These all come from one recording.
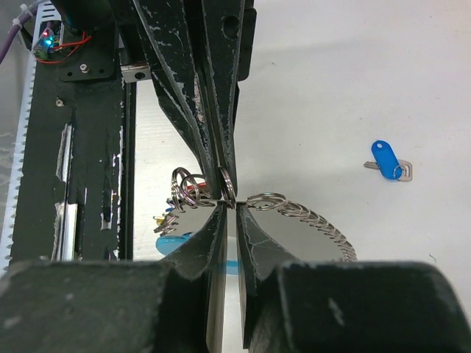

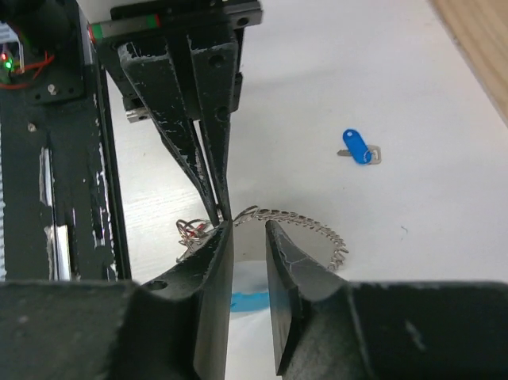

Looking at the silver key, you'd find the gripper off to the left in this shot.
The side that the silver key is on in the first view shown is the right.
